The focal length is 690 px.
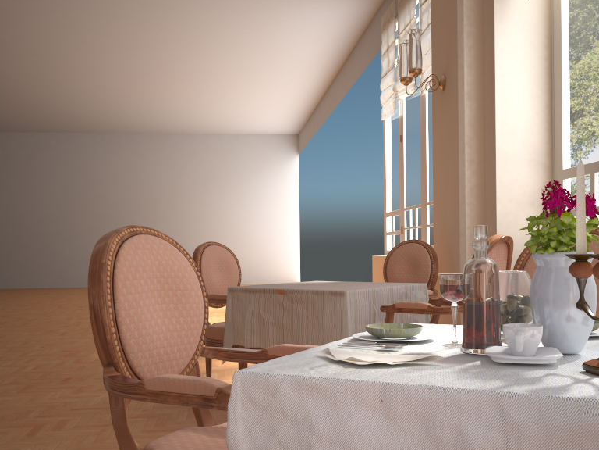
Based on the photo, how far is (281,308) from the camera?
11.3 feet

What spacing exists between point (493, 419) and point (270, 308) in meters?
2.64

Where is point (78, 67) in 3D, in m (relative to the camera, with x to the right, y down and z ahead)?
(-3.72, -2.64, 11.81)

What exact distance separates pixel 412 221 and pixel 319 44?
4473 millimetres

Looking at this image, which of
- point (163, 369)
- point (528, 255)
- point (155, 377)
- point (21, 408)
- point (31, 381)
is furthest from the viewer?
point (31, 381)

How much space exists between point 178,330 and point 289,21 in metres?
8.46

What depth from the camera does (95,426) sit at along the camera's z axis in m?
3.42

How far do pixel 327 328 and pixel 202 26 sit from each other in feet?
24.4

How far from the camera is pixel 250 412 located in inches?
41.5

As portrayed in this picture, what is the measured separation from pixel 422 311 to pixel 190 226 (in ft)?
51.1

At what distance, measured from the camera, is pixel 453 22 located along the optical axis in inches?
172

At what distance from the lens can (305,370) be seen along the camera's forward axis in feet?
3.48

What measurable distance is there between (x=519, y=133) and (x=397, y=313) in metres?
1.39

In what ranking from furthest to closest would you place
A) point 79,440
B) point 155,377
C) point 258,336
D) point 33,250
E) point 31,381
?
point 33,250 → point 31,381 → point 258,336 → point 79,440 → point 155,377

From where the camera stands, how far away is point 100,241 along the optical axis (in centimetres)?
159

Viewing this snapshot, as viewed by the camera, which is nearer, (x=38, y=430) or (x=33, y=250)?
(x=38, y=430)

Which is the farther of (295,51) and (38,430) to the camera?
(295,51)

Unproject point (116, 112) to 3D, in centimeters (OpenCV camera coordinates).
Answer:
(-408, -249, 1560)

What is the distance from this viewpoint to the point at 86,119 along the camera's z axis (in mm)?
16276

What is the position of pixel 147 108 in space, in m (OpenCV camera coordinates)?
(-3.30, -2.52, 15.14)

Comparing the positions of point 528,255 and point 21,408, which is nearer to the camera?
point 528,255

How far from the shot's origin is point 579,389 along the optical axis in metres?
0.89

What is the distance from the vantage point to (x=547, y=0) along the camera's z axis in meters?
4.15
